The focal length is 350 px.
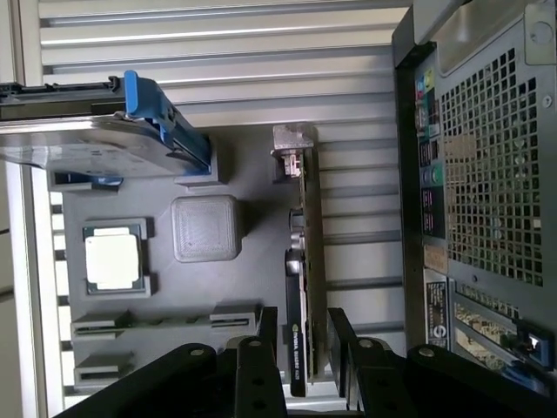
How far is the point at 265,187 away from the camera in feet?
0.942

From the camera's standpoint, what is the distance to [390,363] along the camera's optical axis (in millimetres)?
98

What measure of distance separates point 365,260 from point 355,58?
171 millimetres

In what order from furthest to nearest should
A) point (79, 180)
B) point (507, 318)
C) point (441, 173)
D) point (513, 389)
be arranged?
point (79, 180) → point (441, 173) → point (507, 318) → point (513, 389)

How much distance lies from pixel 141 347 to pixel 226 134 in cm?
19.4

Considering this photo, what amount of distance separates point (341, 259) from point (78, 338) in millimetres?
219

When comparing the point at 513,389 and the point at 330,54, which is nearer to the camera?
the point at 513,389

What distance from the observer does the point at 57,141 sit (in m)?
0.158

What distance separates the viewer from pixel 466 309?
259mm

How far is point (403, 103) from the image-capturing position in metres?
0.269

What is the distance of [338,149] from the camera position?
0.292 meters

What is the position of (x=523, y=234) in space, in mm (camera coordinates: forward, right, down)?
(159, 114, 10)

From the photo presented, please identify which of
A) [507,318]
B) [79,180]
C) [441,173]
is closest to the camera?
[507,318]

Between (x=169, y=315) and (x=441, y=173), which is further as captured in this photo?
(x=169, y=315)

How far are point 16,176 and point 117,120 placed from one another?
8.58 inches

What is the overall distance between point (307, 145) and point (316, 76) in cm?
14.9

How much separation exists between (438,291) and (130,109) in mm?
257

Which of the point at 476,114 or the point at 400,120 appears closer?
the point at 476,114

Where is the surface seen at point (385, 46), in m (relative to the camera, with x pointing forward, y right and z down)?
(0.288, 0.090, -0.140)

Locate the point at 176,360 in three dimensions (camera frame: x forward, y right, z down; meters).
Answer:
(0.100, -0.030, 0.043)

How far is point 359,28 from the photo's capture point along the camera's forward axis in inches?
11.37

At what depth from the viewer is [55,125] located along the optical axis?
140 mm

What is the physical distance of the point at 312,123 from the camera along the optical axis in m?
0.291
